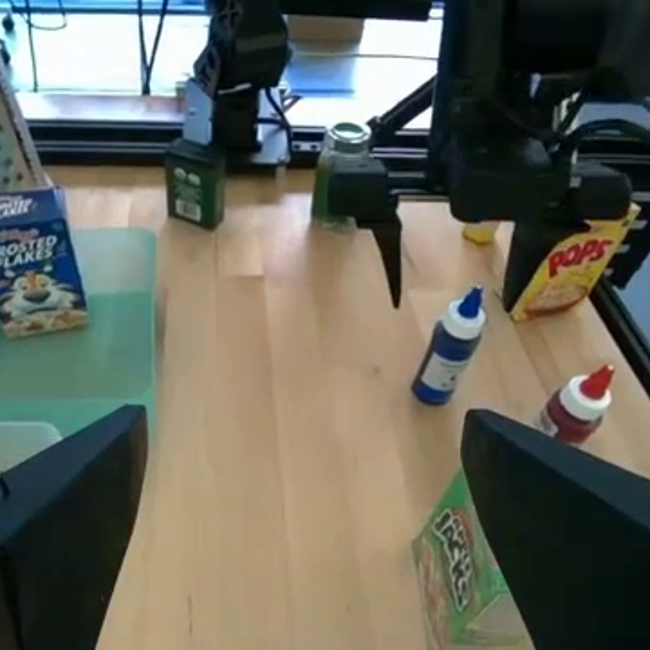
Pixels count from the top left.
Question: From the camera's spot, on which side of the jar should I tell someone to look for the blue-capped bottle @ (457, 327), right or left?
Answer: right

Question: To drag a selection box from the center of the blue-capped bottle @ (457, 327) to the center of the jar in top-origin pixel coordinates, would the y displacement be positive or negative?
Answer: negative

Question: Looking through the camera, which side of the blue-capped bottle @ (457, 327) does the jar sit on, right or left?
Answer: left

